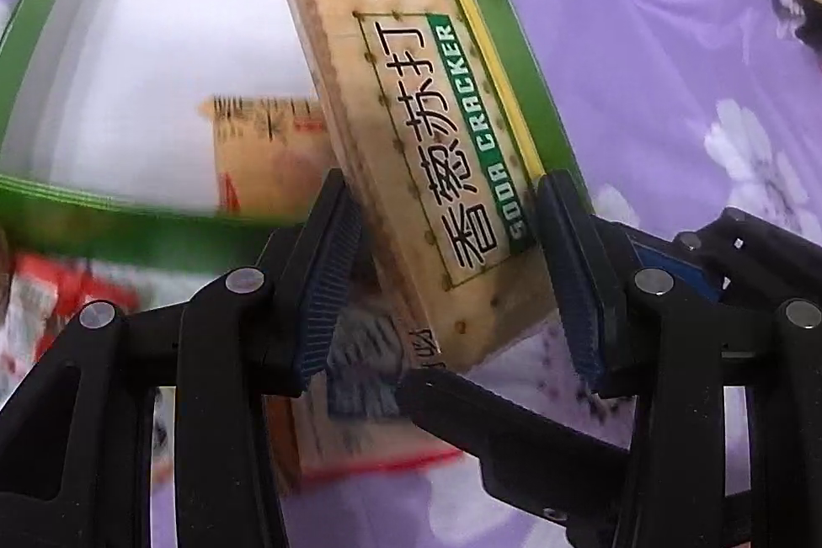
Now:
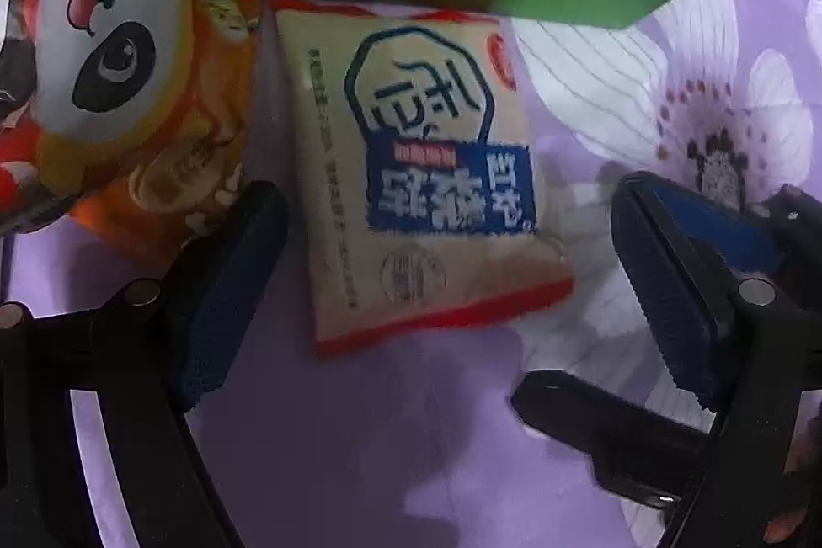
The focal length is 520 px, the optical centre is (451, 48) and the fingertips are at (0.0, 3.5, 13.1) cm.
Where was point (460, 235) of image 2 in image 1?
[383, 420]
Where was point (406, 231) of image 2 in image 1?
[351, 418]
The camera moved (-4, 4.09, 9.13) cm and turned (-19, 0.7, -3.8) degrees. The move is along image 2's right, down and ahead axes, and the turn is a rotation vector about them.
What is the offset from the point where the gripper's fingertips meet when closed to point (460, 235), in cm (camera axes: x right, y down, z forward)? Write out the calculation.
Match in image 1: (383, 420)
Lens distortion: too large to triangulate
Estimated depth ≈ 11.8 cm
Right of the camera ≈ 0.2 cm
Down from the camera ≈ 4.4 cm
Offset = (right, down, depth) - fingertips = (0.2, 4.4, 11.8) - (0.0, 3.5, 13.1) = (0.2, 0.9, -1.3) cm
Between the fingers? yes
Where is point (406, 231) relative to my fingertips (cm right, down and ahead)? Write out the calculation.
Match in image 1: (351, 418)
Lens distortion: too large to triangulate
Estimated depth ≈ 11.2 cm
Right of the camera ≈ -1.0 cm
Down from the camera ≈ 4.1 cm
Offset = (right, down, depth) - fingertips = (-1.0, 4.1, 11.2) - (0.0, 3.5, 13.1) = (-1.0, 0.6, -1.9) cm
Between the fingers? yes
